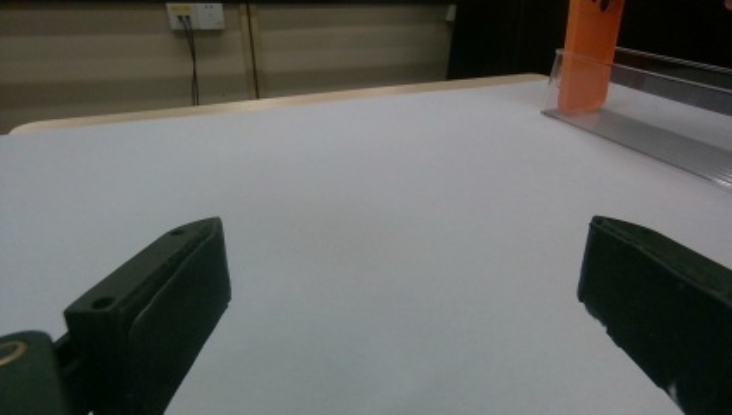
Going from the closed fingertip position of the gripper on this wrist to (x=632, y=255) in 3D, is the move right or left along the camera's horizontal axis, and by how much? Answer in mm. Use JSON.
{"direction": "right", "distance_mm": 46}

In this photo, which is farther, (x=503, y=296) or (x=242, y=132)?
(x=242, y=132)

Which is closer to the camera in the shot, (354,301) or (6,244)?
(354,301)

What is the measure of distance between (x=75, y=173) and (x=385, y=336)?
0.271 m

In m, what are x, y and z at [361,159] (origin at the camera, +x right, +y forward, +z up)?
(-0.004, 0.329, 0.042)

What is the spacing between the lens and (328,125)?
386mm

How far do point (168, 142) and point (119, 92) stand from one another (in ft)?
3.807

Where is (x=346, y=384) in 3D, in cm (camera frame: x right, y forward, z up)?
(-0.9, 15.9, -7.5)

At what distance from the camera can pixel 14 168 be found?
0.288 m

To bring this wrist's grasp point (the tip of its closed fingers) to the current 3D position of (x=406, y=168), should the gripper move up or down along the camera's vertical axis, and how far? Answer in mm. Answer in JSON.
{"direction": "up", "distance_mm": 41}

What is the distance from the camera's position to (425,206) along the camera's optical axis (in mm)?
273

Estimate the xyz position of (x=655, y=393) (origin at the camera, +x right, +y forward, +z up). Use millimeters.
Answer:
(126, 162, -81)

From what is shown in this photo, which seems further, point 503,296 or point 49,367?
point 503,296

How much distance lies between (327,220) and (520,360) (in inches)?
5.57

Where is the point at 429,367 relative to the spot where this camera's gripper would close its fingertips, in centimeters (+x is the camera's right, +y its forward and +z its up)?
(1.8, 5.4, -6.4)

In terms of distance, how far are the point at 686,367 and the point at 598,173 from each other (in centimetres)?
30.7

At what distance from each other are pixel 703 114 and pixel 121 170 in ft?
1.683

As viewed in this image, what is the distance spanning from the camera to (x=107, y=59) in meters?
1.185

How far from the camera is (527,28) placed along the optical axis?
136.2cm

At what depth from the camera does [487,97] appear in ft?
1.603

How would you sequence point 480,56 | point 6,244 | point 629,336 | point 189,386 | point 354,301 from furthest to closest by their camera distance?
point 480,56
point 6,244
point 354,301
point 189,386
point 629,336

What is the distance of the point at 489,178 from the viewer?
0.311m

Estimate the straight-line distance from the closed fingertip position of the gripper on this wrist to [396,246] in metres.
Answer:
0.123

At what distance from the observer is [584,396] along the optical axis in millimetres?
160

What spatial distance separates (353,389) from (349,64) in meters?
1.612

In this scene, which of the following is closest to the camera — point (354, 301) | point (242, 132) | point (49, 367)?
point (49, 367)

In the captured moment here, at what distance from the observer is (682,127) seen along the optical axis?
0.364 m
